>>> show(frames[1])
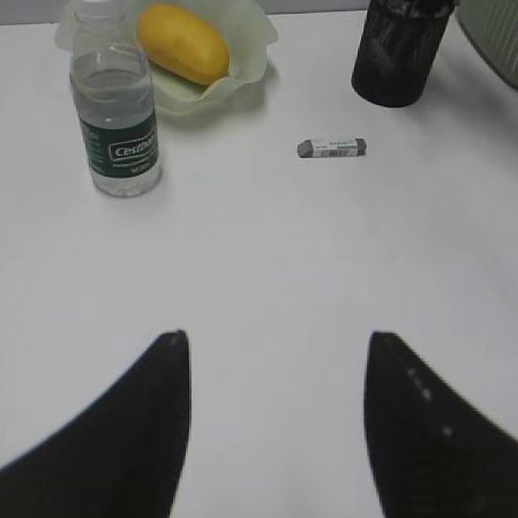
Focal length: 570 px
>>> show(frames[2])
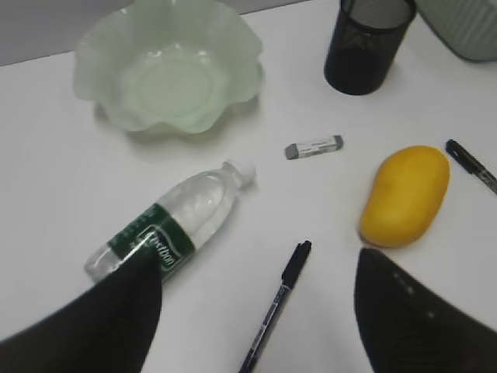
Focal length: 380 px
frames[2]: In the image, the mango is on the right.
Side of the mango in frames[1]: left.
